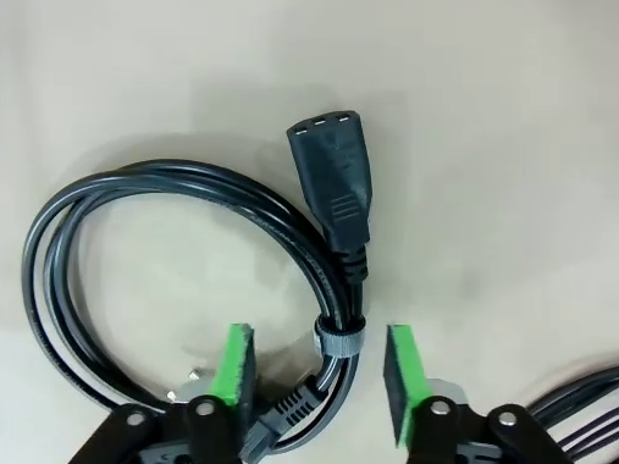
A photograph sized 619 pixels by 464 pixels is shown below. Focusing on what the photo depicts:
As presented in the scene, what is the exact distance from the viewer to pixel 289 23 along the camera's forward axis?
0.404 ft

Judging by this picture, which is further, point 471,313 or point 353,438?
point 353,438

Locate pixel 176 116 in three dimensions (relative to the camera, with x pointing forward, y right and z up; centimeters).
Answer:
(14.1, -4.5, 3.9)

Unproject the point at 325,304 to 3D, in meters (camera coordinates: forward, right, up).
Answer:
(0.159, 0.006, -0.026)

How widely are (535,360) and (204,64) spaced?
0.187 m

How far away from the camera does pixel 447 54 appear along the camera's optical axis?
123mm

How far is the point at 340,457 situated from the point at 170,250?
154 millimetres

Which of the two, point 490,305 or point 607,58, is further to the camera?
point 490,305

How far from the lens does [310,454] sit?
0.231 metres

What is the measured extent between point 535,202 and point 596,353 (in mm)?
98

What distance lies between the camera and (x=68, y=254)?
0.563 ft

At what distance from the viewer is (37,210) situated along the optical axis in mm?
165

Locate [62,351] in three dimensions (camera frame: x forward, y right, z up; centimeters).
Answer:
(20.8, -13.4, -6.5)

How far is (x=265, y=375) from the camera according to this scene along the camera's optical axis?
19.9 cm

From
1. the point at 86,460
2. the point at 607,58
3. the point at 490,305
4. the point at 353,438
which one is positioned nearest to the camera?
the point at 86,460

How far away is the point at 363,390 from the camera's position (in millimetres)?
199

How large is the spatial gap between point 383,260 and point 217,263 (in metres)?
0.063

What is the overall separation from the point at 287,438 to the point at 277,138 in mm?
151

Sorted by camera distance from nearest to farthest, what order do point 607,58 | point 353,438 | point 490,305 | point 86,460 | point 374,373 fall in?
point 86,460, point 607,58, point 490,305, point 374,373, point 353,438

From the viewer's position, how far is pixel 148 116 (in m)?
0.141

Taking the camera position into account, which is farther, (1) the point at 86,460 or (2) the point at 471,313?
(2) the point at 471,313

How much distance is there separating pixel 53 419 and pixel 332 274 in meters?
0.238

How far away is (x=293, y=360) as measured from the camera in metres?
0.192
